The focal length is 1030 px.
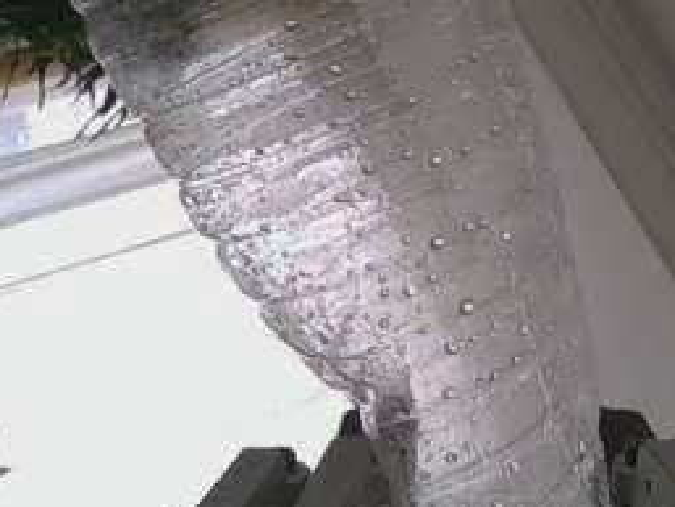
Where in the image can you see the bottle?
[334,111]

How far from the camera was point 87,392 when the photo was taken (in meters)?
2.16

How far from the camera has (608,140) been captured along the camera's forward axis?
6.981ft

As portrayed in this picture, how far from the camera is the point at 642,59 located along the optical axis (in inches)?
86.23

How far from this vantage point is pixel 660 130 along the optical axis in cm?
212.9

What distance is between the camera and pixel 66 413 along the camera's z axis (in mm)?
2165
